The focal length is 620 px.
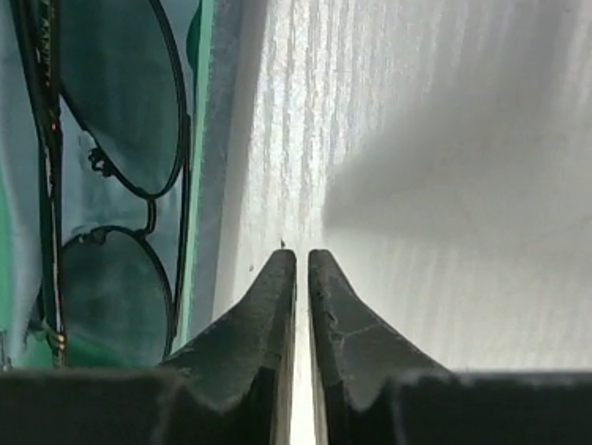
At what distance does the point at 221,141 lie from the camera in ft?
0.501

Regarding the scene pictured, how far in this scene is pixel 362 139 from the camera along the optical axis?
0.147 meters

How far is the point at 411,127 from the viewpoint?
0.141 metres

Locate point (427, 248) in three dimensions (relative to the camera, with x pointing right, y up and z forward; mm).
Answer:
(33, -6, 154)

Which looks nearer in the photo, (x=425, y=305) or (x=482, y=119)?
(x=482, y=119)

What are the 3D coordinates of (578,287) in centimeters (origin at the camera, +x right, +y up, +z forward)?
(6.8, -1.6, 14.6)

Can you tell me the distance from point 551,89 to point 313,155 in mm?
57

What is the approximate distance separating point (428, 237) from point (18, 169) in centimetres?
10.4

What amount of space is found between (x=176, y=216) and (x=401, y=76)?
0.226 feet

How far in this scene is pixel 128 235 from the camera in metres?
0.171

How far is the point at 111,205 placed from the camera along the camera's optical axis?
0.169 metres

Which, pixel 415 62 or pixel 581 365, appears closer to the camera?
pixel 415 62

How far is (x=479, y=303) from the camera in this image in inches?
6.16

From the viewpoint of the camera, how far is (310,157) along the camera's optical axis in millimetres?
153

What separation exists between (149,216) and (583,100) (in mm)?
110

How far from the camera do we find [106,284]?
0.183 meters

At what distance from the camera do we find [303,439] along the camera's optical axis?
0.650 feet

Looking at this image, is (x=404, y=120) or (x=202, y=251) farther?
(x=202, y=251)

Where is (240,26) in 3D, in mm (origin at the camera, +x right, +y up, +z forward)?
(-13, 45, 141)

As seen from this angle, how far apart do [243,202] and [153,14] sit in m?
0.053
